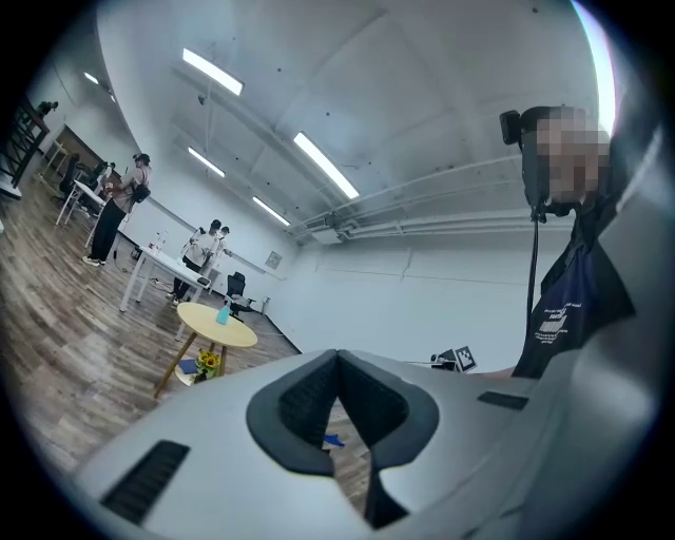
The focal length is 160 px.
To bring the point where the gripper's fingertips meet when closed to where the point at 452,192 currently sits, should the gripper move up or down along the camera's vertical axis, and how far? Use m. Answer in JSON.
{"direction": "up", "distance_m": 1.306}

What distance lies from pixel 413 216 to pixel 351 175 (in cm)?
161.7

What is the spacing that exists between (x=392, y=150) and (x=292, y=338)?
15.893 feet

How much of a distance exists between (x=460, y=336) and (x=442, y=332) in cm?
25.5

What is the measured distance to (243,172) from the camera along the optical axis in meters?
3.809

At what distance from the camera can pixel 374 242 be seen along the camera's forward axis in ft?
12.341

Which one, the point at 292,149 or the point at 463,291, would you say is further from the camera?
the point at 292,149

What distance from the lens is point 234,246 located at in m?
5.052

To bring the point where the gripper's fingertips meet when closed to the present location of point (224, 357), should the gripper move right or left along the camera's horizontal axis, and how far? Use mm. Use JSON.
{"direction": "left", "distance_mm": 829}

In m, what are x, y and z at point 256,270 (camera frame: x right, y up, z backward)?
(-3.088, -0.142, -5.623)

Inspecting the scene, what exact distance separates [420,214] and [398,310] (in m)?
2.047

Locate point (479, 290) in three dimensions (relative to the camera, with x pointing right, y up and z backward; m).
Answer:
(1.995, -0.338, -1.804)

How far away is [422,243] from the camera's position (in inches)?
112.47

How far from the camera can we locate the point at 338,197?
11.967 feet

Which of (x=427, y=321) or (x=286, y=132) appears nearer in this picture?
(x=427, y=321)

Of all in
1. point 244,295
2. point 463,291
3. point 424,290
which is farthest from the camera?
point 244,295

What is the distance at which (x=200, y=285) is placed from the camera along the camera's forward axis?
1.560 m

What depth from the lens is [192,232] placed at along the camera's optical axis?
4.086m

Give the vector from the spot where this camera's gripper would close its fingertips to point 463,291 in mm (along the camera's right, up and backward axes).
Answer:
(1822, -311, -1851)

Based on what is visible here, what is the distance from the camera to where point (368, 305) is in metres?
2.998

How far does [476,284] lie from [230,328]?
9.701 ft

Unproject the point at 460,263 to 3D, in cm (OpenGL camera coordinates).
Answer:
(194.8, 5.8, -217.6)

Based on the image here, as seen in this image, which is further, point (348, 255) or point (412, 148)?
point (348, 255)

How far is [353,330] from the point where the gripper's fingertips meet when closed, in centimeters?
305.3

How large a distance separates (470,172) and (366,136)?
190.9 centimetres

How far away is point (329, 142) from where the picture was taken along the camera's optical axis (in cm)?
262.8

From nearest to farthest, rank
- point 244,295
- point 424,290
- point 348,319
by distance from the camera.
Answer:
point 424,290
point 348,319
point 244,295
